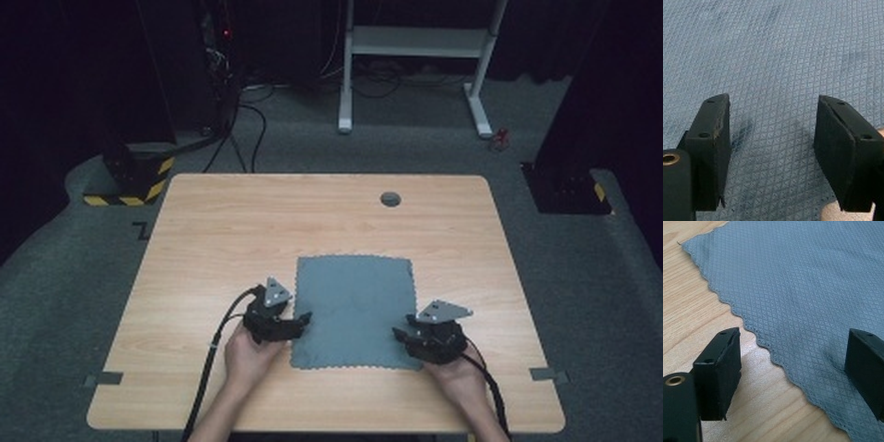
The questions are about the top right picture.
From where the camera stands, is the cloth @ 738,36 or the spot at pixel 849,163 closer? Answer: The spot at pixel 849,163.
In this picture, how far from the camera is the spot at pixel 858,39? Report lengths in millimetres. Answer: 146 mm.
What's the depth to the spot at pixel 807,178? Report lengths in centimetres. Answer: 10.5 cm.
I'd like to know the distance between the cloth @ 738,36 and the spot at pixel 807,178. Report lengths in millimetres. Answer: 82 mm.
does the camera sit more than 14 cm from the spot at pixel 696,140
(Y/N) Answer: N.
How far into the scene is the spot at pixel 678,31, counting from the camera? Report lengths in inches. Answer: 5.5 in.
